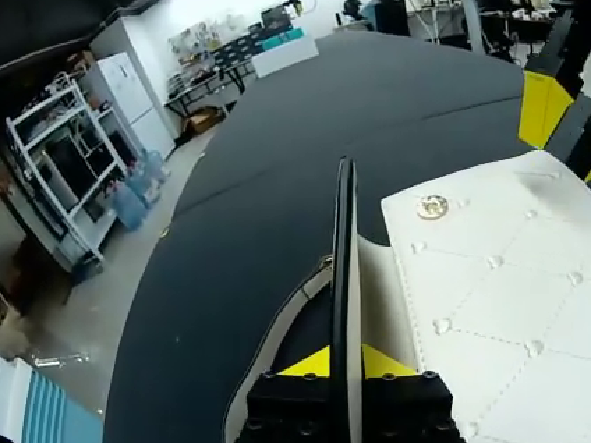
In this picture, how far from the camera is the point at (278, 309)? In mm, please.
Its depth is about 222 mm.

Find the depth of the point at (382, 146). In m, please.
The depth is 0.342 m.

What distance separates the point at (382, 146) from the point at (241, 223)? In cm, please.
That's roughly 19.1 cm.

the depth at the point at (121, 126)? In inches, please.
Approximately 146.1 in.

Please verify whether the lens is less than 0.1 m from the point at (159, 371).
no

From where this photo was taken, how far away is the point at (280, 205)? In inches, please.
Approximately 13.1 in.

